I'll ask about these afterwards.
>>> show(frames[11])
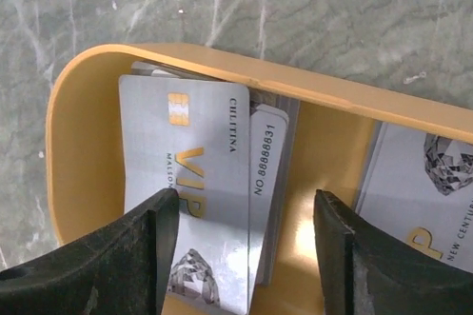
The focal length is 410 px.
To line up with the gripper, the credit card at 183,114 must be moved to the right in this image.
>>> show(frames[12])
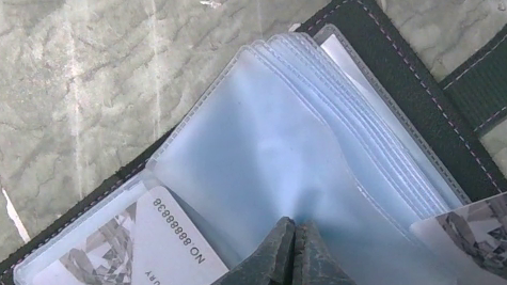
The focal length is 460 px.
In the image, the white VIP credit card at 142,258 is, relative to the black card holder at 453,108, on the left.
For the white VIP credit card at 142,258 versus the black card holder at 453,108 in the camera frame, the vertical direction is down.
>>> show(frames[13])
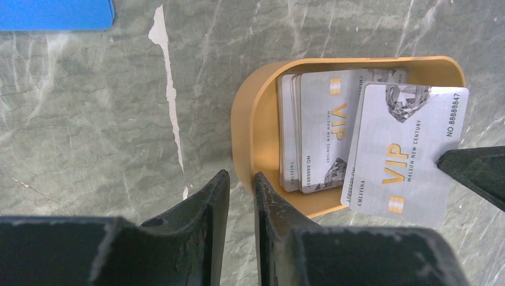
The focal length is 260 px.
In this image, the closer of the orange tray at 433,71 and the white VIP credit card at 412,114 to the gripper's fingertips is the white VIP credit card.
